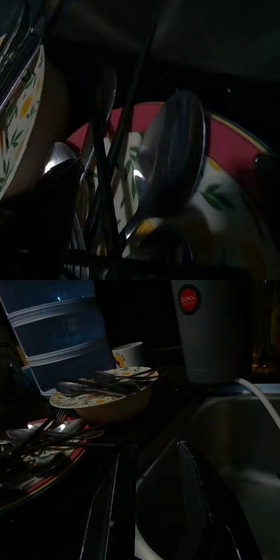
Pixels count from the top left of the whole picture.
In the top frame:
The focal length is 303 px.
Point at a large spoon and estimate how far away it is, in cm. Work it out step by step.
Position in the image: (169, 155)
Endpoints: (156, 217), (189, 91)
Span in the image = √((189 − 156)² + (217 − 91)²) = 130 px
Real span ≈ 6.1 cm
Distance from the camera = focal length × real span ÷ span in the image = 303 × 6.1 ÷ 130 = 14.2 cm
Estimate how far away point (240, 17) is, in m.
0.424
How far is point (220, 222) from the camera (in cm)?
12.6
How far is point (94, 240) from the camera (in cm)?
15.8
